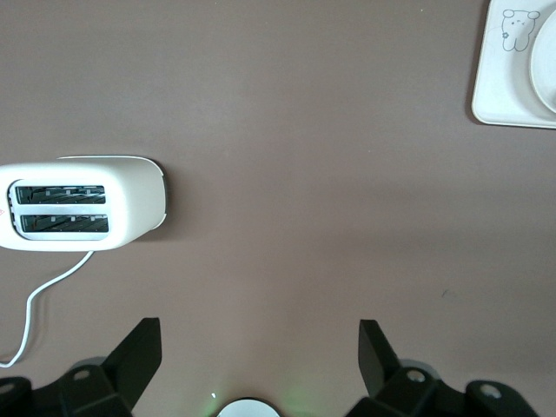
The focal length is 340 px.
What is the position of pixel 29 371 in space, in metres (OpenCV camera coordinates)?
(-0.533, 0.338, 0.710)

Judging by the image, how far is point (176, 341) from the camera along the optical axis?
690 millimetres

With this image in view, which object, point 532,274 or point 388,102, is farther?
point 532,274

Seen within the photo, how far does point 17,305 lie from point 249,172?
1.802 feet

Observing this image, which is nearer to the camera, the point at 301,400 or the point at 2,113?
the point at 2,113

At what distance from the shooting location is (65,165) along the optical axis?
473 mm

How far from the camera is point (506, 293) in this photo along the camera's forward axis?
0.654 metres

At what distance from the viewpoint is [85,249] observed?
48.8cm

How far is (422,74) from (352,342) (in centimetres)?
52.4

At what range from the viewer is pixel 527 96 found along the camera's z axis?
57.7 cm

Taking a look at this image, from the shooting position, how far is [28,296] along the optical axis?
675 millimetres

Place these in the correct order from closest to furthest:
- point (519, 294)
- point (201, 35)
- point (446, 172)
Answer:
1. point (201, 35)
2. point (446, 172)
3. point (519, 294)

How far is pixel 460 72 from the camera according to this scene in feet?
1.890

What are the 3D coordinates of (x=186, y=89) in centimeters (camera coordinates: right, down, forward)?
(-16.6, -21.7, 59.0)

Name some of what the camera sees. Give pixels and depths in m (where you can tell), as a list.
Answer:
- tray [504, 78]: 0.571 m
- plate [546, 75]

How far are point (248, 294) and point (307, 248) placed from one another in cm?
15.0

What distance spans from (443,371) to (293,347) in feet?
1.038

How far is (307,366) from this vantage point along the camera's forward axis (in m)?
0.695
